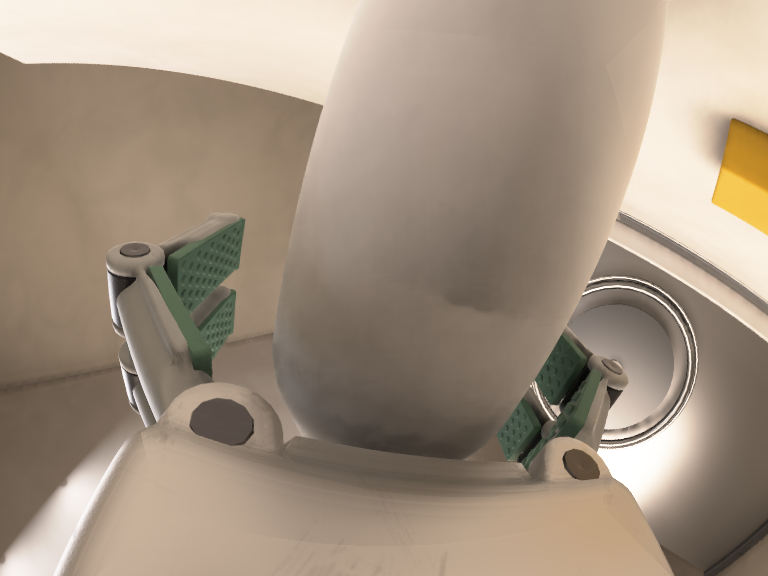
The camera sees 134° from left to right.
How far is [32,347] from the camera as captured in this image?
3.709ft

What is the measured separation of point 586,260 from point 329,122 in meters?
0.05

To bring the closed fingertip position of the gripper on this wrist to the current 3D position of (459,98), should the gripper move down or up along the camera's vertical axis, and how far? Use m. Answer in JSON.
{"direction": "up", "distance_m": 0.033}

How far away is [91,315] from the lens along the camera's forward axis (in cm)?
142.0

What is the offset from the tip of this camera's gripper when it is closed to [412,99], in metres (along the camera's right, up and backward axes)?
(0.007, 0.034, 0.092)

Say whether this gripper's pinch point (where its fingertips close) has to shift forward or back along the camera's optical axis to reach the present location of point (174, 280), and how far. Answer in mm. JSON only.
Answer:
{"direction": "back", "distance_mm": 57}

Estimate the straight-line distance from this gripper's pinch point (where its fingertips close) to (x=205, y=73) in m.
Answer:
0.73

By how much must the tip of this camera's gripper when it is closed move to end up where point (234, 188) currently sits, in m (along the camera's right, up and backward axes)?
(-0.922, 0.626, -1.699)

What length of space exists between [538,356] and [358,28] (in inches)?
2.52

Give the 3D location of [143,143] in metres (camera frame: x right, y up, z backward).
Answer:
(-1.256, 0.755, -1.278)

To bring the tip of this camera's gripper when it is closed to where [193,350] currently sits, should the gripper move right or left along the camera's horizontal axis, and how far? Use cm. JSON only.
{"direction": "left", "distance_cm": 2.7}

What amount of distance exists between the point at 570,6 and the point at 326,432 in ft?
0.26

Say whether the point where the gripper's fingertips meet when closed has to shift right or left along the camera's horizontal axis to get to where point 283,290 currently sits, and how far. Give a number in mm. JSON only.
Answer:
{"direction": "left", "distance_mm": 17}

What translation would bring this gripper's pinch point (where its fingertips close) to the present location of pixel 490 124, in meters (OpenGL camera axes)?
(0.016, 0.030, 0.094)

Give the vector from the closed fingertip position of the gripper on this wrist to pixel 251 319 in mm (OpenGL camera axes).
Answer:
(-1036, -237, -2301)

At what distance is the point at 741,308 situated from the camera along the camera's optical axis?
0.65 metres

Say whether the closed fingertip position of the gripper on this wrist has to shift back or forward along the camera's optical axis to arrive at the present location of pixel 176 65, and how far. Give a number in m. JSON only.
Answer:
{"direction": "forward", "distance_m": 0.312}

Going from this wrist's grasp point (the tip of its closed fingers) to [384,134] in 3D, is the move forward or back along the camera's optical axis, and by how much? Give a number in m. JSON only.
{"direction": "back", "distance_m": 0.089}

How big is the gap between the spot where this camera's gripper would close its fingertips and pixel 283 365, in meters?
0.07

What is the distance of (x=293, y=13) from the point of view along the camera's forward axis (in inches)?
6.96
